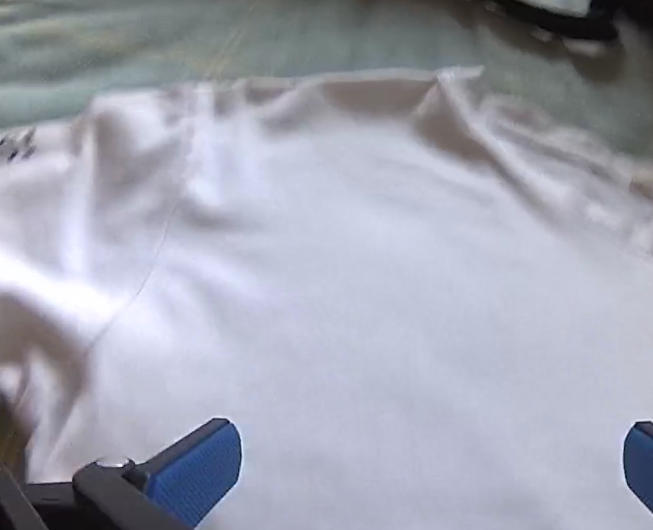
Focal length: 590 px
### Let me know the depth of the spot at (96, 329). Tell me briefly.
Depth: 172 mm.

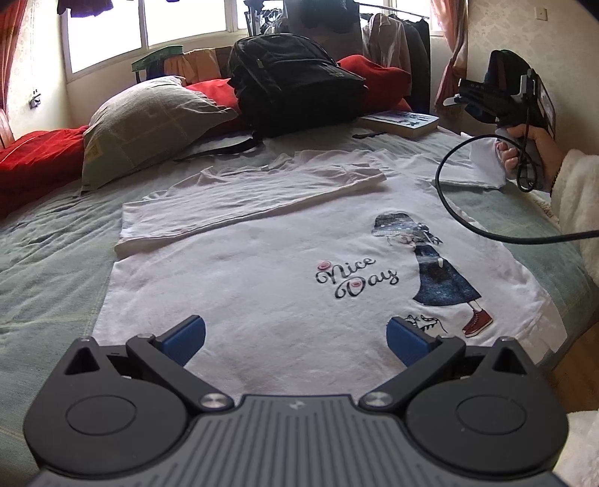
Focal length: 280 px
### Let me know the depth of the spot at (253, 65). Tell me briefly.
Depth: 609 mm.

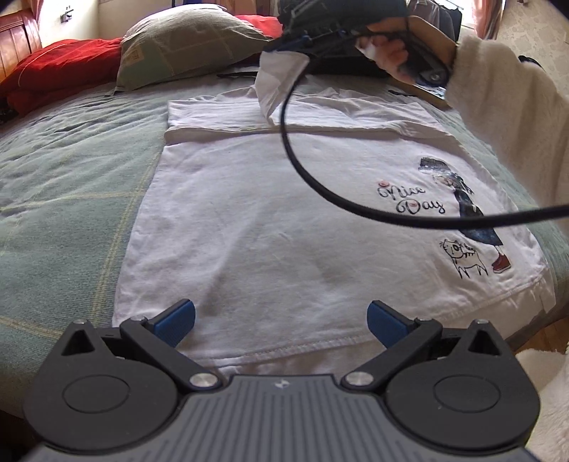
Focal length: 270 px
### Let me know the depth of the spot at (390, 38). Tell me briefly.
Depth: 197 mm.

